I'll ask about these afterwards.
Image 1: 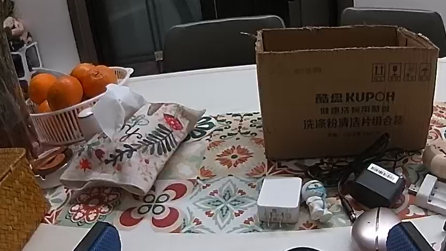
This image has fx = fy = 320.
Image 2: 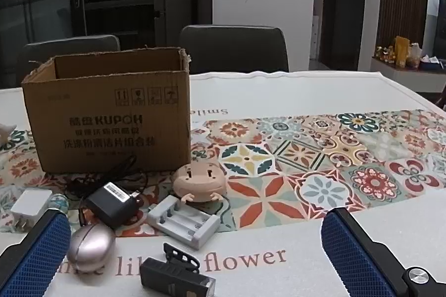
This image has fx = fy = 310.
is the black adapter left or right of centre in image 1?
right
